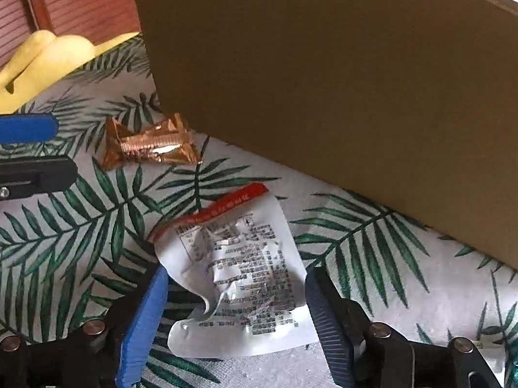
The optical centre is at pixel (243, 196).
- Estimate the offset from the camera to the copper wrapper in inches, expressed along x right, y down, z forward.
= (-1.7, -1.3, 7.1)
- Compute the position of the white packet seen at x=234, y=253 relative to the camera in inches. Axis convention: x right, y down, z forward.
= (0.0, 1.0, 4.7)
